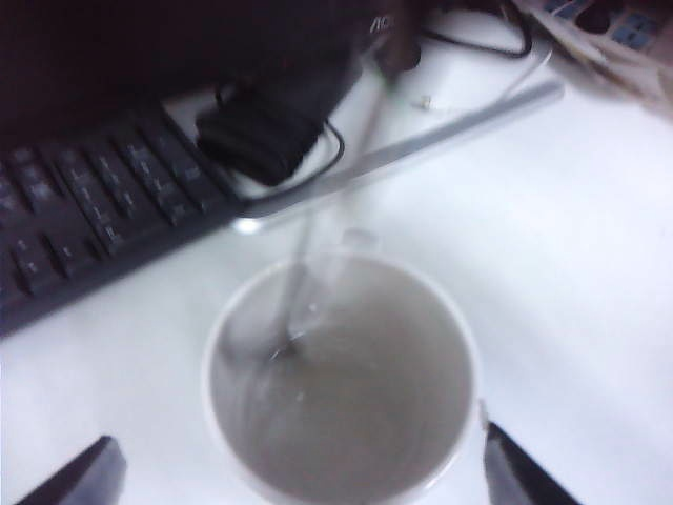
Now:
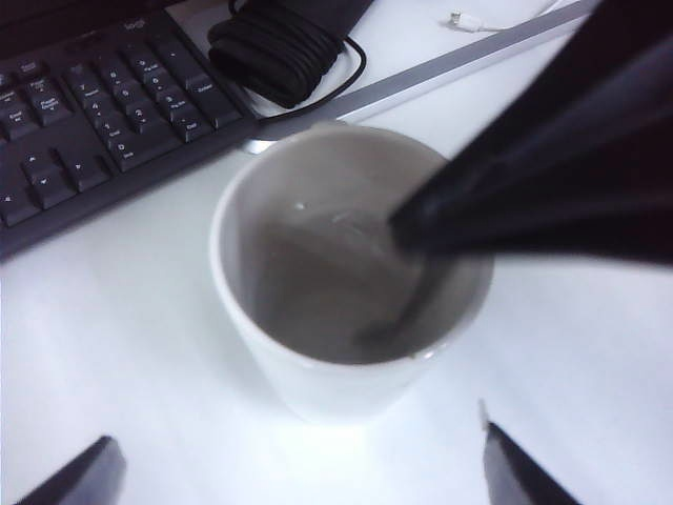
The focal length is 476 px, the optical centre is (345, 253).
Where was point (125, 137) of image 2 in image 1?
[114, 221]
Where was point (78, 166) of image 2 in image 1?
[67, 252]
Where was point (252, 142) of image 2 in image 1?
[238, 220]
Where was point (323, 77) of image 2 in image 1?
[304, 156]
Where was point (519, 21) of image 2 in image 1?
[485, 102]
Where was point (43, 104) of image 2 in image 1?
[34, 189]
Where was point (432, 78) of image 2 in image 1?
[406, 157]
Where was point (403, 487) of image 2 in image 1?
out of view
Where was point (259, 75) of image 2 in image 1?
[243, 158]
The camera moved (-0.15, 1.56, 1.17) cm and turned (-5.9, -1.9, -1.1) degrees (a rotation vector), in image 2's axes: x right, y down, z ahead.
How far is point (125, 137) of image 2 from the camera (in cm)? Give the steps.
Same point in image 1: (114, 221)
Lens distortion: small
Without the rotation = (114, 221) rotated by (5.9, 1.9, 1.1) degrees = (132, 168)
Shift in y = 168 - 137 = 31 px
Pixels from centre = 168 - 253 = -85 px
Depth = (focal length * move down - pixels from centre * move ahead) / shift = (476 * 1.56 - (-85) * 1.17) / 31 = (742.56 - (-99.45)) / 31 = 842.01 / 31 = 27.2 cm
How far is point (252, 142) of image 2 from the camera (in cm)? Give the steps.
Same point in image 1: (238, 220)
Lens distortion: small
Without the rotation = (238, 220) rotated by (5.9, 1.9, 1.1) degrees = (254, 169)
Shift in y = 169 - 142 = 27 px
Pixels from centre = 169 - 253 = -84 px
Depth = (focal length * move down - pixels from centre * move ahead) / shift = (476 * 1.56 - (-84) * 1.17) / 27 = (742.56 - (-98.28)) / 27 = 840.84 / 27 = 31.1 cm
